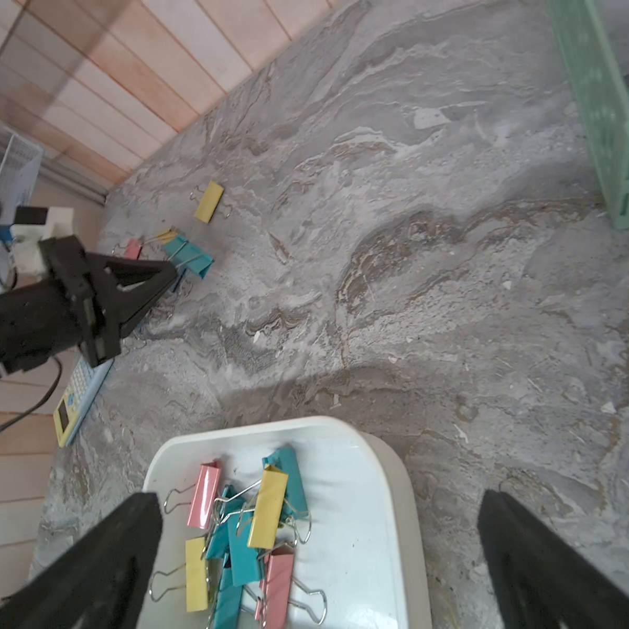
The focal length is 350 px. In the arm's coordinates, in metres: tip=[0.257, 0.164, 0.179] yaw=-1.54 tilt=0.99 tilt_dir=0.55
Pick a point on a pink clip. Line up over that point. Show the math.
Pink clip: pixel (201, 512)
Going straight down, the gripper lands at: (486, 475)
Offset right in the picture ≈ -0.245 m
Offset up in the picture ≈ -0.038 m
Picture right, in the arm's axes = (cos(yaw), sin(yaw)) = (cos(-1.54), sin(-1.54)) = (0.031, -1.000)
Picture up, in the arm's axes = (-sin(yaw), cos(yaw)) = (1.000, 0.031)
Move = offset right · picture right + offset up · picture up = -0.245 · (0.031, -1.000) + (-0.038) · (1.000, 0.031) = (-0.046, 0.244) m
New position = tip + move = (0.257, 0.164) + (-0.046, 0.244) = (0.211, 0.408) m
Length of the move = √((-0.046)² + 0.244²) = 0.248 m
Lined up to begin with (within 0.02 m)? 0.248 ≥ 0.02, so no
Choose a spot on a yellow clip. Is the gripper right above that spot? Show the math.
Yellow clip: pixel (274, 479)
Going straight down, the gripper lands at: (486, 475)
Offset right in the picture ≈ -0.149 m
Offset up in the picture ≈ -0.007 m
Picture right, in the arm's axes = (cos(yaw), sin(yaw)) = (cos(-1.54), sin(-1.54)) = (0.031, -1.000)
Picture up, in the arm's axes = (-sin(yaw), cos(yaw)) = (1.000, 0.031)
Move = offset right · picture right + offset up · picture up = -0.149 · (0.031, -1.000) + (-0.007) · (1.000, 0.031) = (-0.012, 0.149) m
New position = tip + move = (0.257, 0.164) + (-0.012, 0.149) = (0.245, 0.313) m
Length of the move = √((-0.012)² + 0.149²) = 0.149 m
Lined up (within 0.02 m)? 0.149 ≥ 0.02, so no
